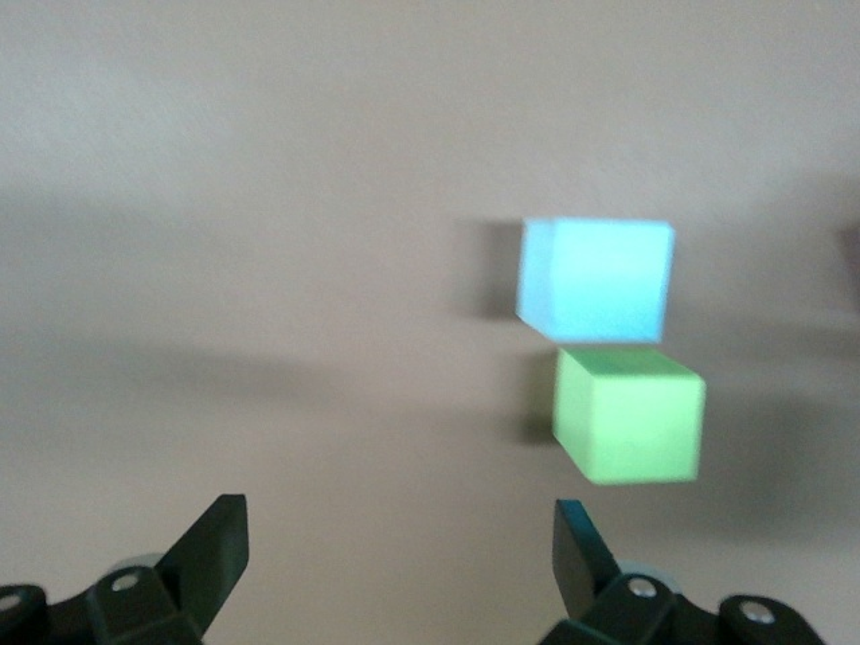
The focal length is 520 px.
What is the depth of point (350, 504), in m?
0.331
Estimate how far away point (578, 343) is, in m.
0.325
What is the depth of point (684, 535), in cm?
36.1
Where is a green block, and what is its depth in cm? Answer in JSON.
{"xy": [628, 403], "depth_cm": 27.4}
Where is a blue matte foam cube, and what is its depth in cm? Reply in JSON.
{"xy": [593, 274], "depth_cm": 25.4}
